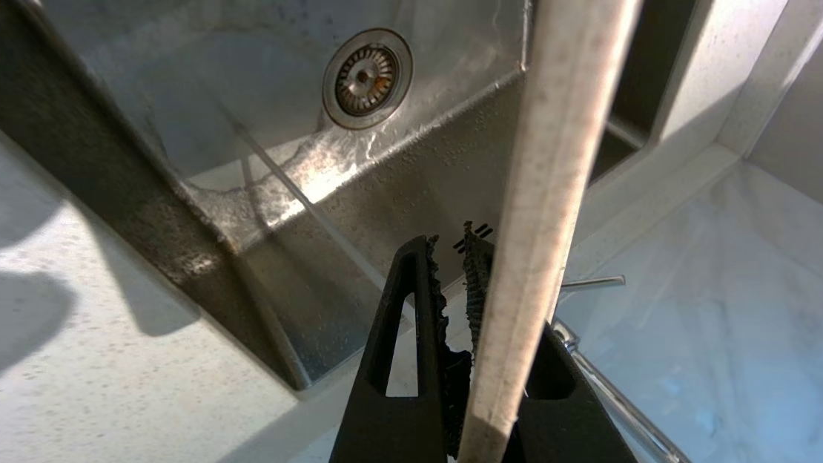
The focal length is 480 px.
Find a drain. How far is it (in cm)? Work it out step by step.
Position in the image: (365, 84)
Opposite edges: (337, 123), (397, 34)
Size in the image = √((397 − 337)² + (123 − 34)²) = 107 px
Real size ≈ 11.8 cm
Distance = focal length × real size ÷ size in the image = 480 × 11.8 ÷ 107 = 52.9 cm
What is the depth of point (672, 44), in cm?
50.1
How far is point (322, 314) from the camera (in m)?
0.527
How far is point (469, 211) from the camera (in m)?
0.563
